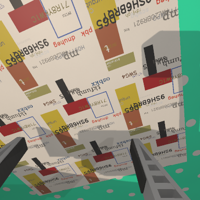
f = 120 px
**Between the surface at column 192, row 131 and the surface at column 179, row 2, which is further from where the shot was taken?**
The surface at column 192, row 131

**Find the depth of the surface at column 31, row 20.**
0.082 metres

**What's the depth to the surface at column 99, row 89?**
0.106 metres

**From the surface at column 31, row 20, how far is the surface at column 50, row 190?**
0.207 metres

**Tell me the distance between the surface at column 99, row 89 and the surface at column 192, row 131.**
0.108 metres

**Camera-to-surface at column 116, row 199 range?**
0.192 metres

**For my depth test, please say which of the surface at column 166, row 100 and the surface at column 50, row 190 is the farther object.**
The surface at column 50, row 190

